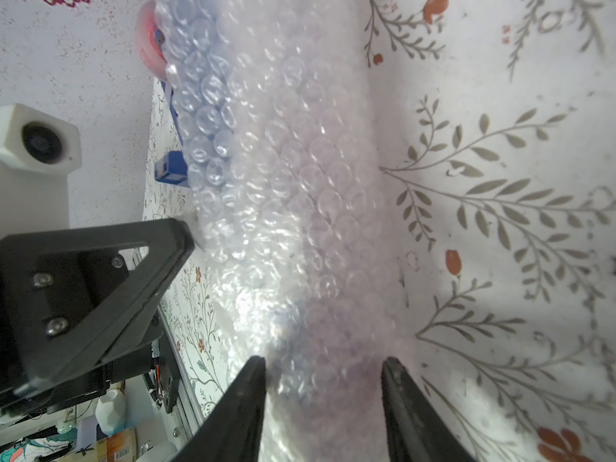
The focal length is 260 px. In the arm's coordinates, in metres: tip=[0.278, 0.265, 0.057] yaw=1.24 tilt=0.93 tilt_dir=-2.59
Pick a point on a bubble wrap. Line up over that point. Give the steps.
Bubble wrap: pixel (269, 72)
Going straight down, the gripper lands at: (341, 366)
Gap right in the image ≈ -0.011 m
Gap up in the image ≈ 0.104 m
Image right, in the arm's axes = (cos(yaw), sin(yaw)) = (cos(1.24), sin(1.24)) = (0.325, 0.946)
Image up, in the arm's axes = (-sin(yaw), cos(yaw)) = (-0.946, 0.325)
Move = gap right × image right + gap up × image up = -0.011 × (0.325, 0.946) + 0.104 × (-0.946, 0.325) = (-0.102, 0.023) m
Goal = tip + move = (0.278, 0.265) + (-0.102, 0.023) = (0.176, 0.288) m
Length of the move = √((-0.102)² + 0.023²) = 0.105 m
Lined up before moving (within 0.02 m)? 0.105 ≥ 0.02, so no
